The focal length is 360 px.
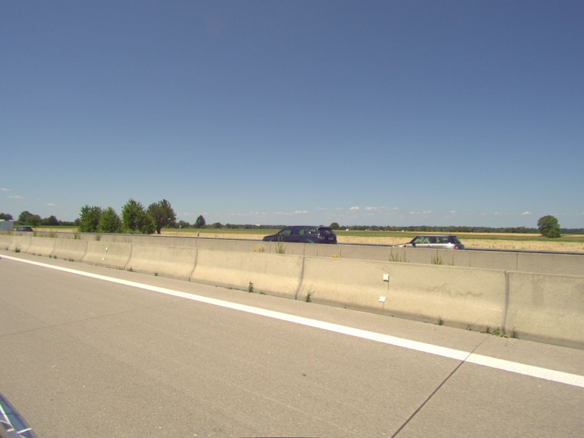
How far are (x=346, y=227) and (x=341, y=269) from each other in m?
11.0

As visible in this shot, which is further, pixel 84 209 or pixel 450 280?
pixel 84 209

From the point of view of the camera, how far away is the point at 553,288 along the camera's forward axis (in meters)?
4.69

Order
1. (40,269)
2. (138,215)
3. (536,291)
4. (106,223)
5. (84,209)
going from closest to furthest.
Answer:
(536,291) → (40,269) → (138,215) → (106,223) → (84,209)

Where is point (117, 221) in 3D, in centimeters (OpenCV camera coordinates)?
(-3210, 40, 6619)

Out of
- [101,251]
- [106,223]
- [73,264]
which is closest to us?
[101,251]

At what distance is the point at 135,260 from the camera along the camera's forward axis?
11.3 meters

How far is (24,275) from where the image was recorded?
35.1 feet

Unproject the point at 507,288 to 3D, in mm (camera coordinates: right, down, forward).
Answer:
(2925, 922, 5010)

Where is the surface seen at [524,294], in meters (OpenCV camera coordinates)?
(3.07, 0.97, 4.89)

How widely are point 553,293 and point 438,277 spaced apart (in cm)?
141

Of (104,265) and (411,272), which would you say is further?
(104,265)

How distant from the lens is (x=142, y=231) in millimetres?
57878

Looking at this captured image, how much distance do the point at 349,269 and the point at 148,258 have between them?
6.87 metres

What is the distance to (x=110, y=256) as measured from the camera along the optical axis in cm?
1237

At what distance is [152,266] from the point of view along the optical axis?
10.6 meters

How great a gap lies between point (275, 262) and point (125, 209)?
187ft

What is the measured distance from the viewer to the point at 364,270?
6.37m

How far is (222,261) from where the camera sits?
8719 millimetres

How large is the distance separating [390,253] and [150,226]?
56902 mm

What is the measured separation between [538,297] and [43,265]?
593 inches

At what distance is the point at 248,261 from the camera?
816 centimetres

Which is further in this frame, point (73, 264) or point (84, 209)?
point (84, 209)
